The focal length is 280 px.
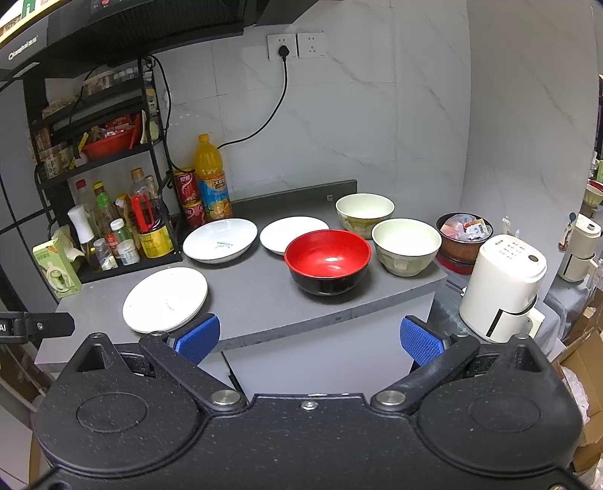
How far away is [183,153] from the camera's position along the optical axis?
72.7cm

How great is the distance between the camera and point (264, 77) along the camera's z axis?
68.7 cm

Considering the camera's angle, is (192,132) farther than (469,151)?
No

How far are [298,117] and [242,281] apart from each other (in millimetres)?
511

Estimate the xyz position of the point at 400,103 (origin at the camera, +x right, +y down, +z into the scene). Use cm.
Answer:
(30.7, -49.7, 83.5)

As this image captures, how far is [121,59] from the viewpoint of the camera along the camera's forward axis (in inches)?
19.20

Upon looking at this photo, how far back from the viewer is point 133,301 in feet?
1.679

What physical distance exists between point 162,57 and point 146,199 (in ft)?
1.351

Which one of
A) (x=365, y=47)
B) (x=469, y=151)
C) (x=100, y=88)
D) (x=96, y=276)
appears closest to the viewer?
(x=100, y=88)

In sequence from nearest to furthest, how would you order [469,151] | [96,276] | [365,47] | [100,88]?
[100,88], [96,276], [365,47], [469,151]

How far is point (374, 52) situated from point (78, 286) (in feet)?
3.716

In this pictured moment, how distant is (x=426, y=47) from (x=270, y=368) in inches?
43.16

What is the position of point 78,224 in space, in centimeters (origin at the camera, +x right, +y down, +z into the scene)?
(-61.9, -6.4, 55.8)

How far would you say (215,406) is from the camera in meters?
0.051

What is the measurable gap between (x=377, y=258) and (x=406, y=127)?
55.2 centimetres

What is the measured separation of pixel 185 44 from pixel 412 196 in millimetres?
942

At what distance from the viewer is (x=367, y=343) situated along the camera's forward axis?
1.879 ft

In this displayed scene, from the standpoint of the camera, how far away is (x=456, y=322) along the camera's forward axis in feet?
2.370

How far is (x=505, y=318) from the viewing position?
55.9 cm

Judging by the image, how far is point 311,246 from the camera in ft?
1.921

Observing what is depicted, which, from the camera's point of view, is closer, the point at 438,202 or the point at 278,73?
the point at 278,73

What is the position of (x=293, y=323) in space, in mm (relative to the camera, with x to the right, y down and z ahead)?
(-31, 130, 482)

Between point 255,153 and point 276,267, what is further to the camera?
point 255,153
